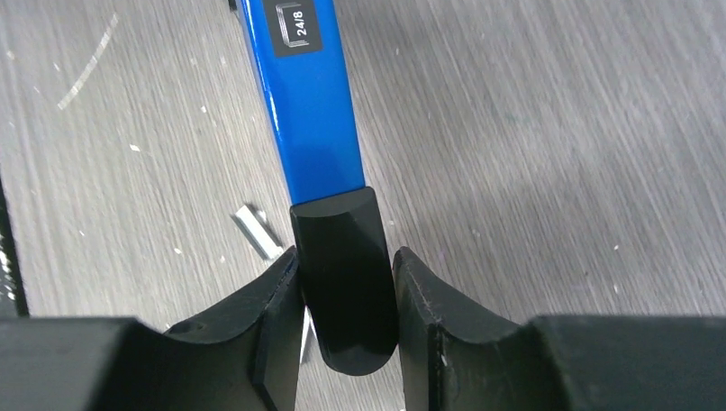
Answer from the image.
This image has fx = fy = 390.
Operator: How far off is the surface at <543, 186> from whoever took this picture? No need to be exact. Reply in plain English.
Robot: About 21 cm.
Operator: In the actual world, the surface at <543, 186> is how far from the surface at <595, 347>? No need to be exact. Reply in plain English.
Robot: Around 20 cm.
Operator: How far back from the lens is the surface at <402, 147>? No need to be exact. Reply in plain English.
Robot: Somewhere near 23 cm.
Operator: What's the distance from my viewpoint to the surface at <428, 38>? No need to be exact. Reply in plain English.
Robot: Estimated at 23 cm.
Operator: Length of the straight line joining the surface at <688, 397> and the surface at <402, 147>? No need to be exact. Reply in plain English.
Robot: Roughly 21 cm.
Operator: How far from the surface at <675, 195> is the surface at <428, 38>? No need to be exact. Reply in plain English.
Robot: That's roughly 16 cm.
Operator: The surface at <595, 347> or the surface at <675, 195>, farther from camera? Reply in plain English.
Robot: I'd go with the surface at <675, 195>.
